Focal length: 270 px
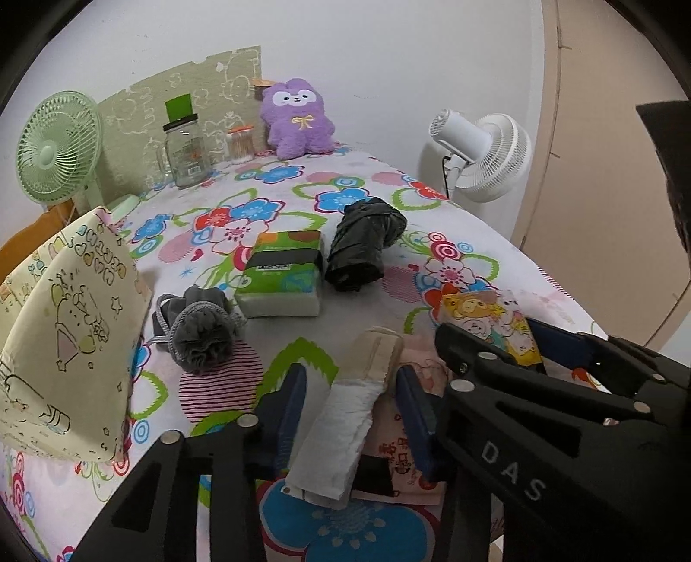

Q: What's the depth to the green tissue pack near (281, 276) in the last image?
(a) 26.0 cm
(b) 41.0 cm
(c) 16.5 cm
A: (c)
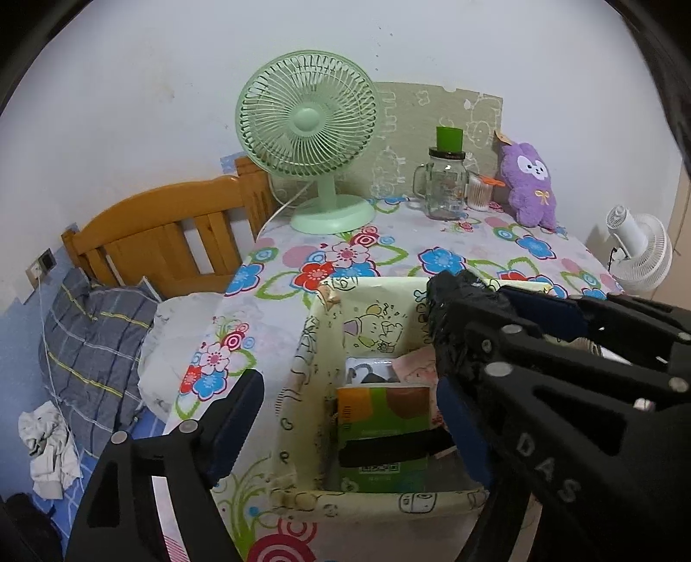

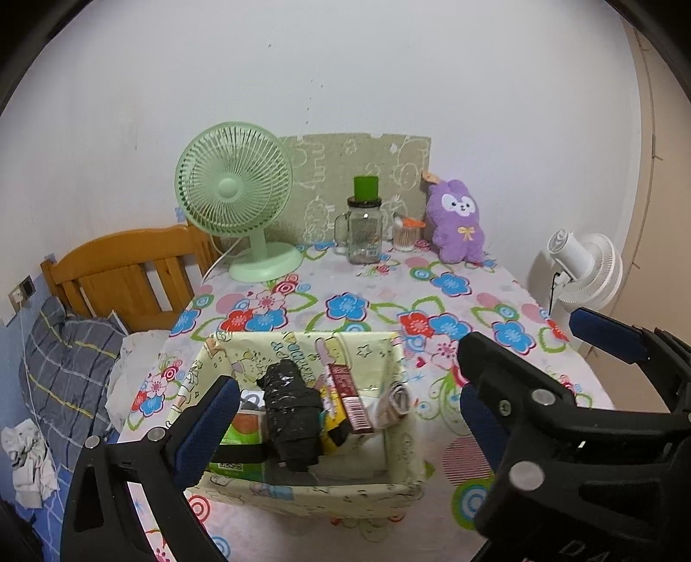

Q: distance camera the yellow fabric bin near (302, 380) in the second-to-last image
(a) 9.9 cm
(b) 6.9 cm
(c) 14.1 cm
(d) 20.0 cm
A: (c)
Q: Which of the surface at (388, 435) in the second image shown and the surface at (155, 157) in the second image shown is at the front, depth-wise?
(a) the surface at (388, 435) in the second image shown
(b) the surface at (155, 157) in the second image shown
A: (a)
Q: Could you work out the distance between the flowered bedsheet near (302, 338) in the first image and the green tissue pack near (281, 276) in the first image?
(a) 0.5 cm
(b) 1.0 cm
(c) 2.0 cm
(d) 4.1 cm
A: (d)
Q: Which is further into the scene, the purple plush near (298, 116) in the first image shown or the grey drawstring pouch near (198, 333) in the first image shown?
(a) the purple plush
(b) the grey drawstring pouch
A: (a)
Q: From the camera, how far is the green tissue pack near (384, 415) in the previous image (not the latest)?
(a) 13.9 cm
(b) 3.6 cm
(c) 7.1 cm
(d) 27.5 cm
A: (a)
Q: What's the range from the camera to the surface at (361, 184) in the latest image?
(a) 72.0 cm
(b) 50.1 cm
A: (b)
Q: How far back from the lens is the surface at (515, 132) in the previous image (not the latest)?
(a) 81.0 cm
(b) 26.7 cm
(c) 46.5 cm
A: (c)
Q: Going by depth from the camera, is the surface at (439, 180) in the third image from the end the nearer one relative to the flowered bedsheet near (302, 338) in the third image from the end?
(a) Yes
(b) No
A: (b)
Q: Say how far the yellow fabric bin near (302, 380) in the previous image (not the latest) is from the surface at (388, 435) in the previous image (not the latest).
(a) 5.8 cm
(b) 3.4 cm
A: (a)
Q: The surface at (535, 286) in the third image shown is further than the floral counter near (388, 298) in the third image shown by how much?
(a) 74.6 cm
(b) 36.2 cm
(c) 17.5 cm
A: (b)
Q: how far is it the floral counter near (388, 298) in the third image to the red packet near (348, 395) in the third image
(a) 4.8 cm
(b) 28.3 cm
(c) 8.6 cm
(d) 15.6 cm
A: (b)
